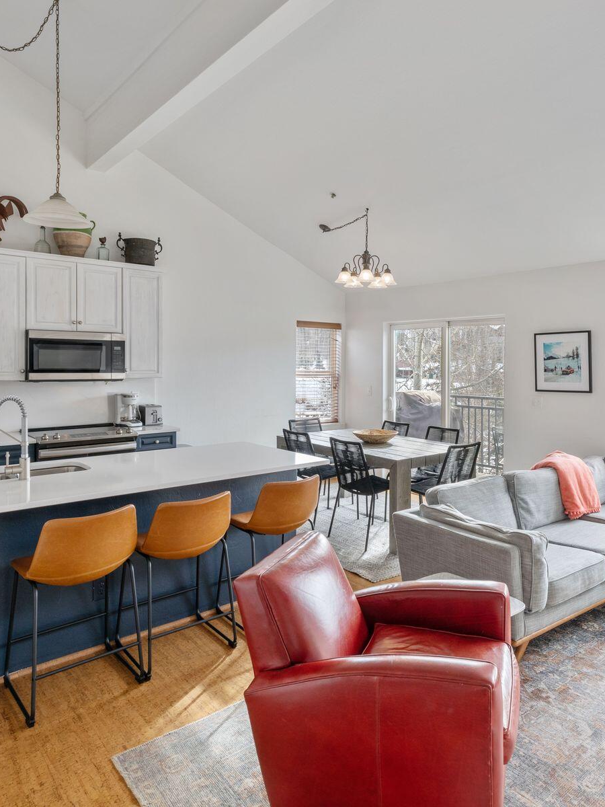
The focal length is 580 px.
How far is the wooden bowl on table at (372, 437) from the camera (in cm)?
485.5
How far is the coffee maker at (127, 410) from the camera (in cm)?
531.2
